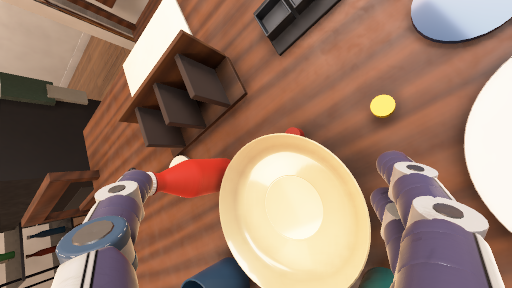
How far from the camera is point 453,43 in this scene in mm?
248

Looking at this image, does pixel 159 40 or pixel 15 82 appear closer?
pixel 159 40

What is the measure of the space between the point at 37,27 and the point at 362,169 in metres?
3.857

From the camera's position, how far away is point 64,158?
1.453 metres

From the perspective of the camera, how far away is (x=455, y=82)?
24.6cm

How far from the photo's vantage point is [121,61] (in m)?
2.334

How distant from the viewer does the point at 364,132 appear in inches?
11.74

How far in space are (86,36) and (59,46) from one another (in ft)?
1.227

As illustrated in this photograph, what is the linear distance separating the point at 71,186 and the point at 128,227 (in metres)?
1.956

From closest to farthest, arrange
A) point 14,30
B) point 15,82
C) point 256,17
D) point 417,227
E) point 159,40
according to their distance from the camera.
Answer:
point 417,227 < point 256,17 < point 159,40 < point 15,82 < point 14,30

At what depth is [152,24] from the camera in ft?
1.987

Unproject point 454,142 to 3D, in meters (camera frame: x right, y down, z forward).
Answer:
(0.233, -0.002, 0.245)

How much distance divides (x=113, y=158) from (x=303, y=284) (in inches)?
28.76

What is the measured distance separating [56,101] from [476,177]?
2.277 metres

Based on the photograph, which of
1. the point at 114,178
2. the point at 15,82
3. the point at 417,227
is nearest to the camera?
the point at 417,227

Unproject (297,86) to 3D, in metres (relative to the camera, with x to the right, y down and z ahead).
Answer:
(0.071, -0.098, 0.358)

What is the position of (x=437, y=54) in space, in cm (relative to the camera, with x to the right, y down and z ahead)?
(22.2, -11.0, 25.6)

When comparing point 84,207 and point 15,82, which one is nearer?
point 84,207

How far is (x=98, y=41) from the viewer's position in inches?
106.78

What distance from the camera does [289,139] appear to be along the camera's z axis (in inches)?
12.30

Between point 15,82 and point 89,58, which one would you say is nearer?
point 15,82

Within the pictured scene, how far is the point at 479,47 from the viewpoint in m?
0.236

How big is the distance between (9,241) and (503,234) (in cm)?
309.3
